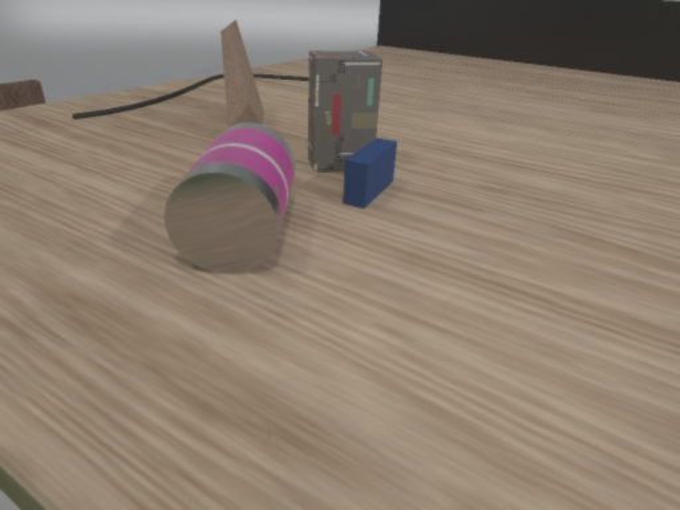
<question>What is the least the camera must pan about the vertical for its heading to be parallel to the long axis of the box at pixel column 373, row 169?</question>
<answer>24°.</answer>
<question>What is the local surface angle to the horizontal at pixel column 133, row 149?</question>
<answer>0°.</answer>
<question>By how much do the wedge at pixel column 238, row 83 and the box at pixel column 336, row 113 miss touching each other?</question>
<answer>5.8 centimetres.</answer>
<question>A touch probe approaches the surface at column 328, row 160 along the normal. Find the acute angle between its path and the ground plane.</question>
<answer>0°.</answer>
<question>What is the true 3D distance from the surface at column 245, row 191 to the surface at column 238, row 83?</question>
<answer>23.7 centimetres.</answer>
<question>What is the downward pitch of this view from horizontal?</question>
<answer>30°.</answer>
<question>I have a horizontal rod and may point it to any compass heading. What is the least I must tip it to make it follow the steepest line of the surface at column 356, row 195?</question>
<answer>90°.</answer>
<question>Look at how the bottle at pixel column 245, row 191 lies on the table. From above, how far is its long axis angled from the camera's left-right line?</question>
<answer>89°.</answer>
